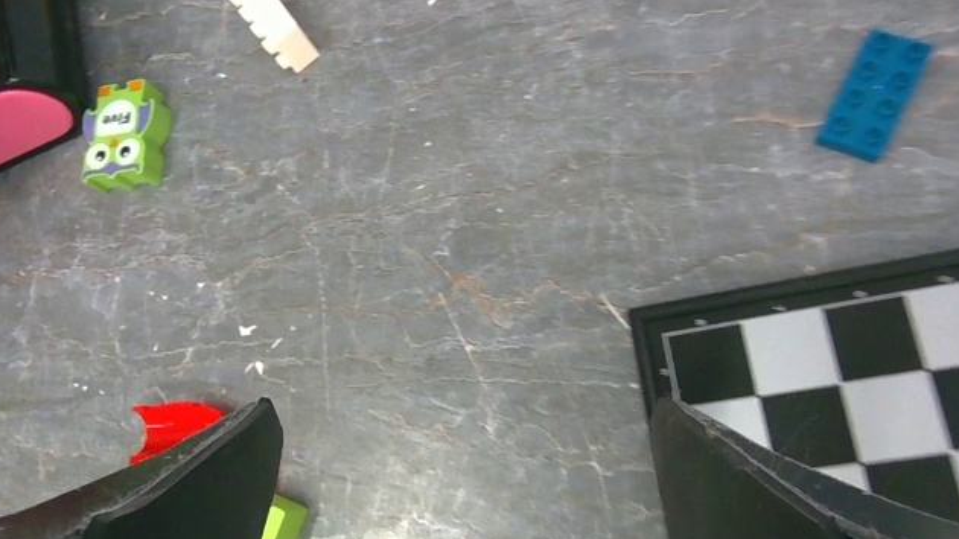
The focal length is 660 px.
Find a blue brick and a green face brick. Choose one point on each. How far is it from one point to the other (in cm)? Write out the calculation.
Blue brick: pixel (872, 73), depth ≈ 32.5 cm
Green face brick: pixel (122, 133), depth ≈ 42.5 cm
Gap across the image ≈ 42.7 cm
Depth gap = 42.5 - 32.5 = 10.0 cm
Total distance = sqrt(gap across the image^2 + depth gap^2) = sqrt(42.7^2 + 10.0^2) = 43.9 cm
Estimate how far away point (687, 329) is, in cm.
31.3
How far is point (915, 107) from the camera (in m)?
0.326
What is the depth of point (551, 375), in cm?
34.5
